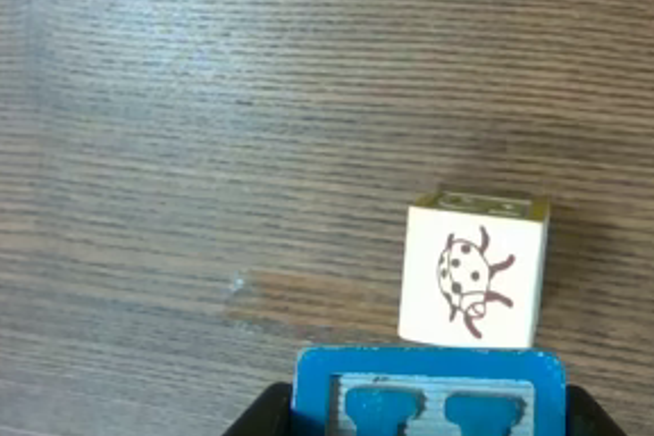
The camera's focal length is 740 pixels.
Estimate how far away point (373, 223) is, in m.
0.194
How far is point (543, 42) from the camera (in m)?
0.181
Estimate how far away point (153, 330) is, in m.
0.209
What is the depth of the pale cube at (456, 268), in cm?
16.0
